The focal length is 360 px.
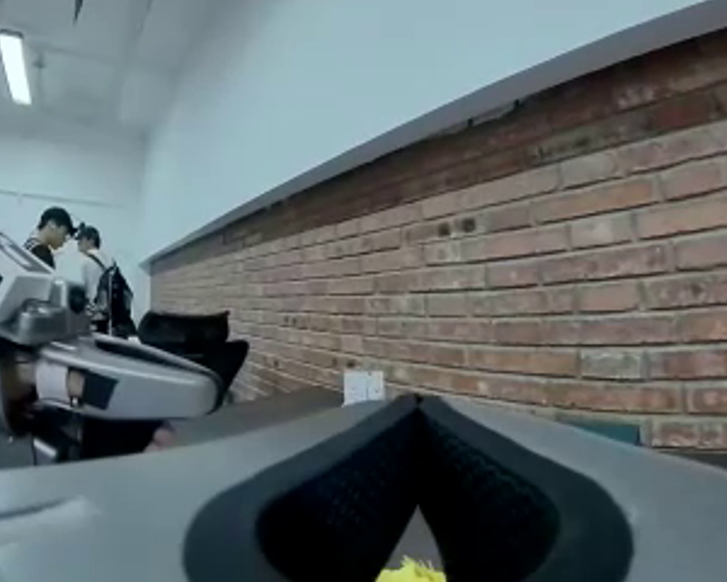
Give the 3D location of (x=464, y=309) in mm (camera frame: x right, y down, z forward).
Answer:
(214, 43, 777)

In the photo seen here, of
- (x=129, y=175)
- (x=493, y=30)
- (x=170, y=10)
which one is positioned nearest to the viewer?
(x=493, y=30)

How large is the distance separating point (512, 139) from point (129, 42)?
3.241m

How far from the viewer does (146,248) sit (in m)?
3.325

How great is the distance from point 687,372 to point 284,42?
147.7 centimetres

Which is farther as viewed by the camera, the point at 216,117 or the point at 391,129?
the point at 216,117

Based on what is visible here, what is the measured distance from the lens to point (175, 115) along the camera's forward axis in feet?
8.346

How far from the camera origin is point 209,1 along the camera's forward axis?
1.988 metres

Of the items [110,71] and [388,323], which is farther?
[110,71]

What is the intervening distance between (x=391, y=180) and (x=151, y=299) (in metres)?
3.815

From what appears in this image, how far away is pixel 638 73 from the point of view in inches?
17.43

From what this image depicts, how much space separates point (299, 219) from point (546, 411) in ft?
3.280

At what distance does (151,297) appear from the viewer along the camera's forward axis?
3.838 metres

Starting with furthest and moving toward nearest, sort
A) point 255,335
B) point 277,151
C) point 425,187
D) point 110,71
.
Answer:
point 110,71, point 255,335, point 277,151, point 425,187

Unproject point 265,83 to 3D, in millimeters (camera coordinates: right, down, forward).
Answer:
(-395, -766, 1247)

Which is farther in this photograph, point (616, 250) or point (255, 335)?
point (255, 335)

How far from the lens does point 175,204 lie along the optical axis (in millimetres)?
2311

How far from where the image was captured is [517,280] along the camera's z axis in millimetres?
674

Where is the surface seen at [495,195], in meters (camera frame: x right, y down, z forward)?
(0.268, -0.191, 0.696)

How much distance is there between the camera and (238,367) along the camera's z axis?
4.752 feet

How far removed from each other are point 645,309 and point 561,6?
51.8 cm

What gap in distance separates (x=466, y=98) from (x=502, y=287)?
0.376 metres

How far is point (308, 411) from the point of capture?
0.965m
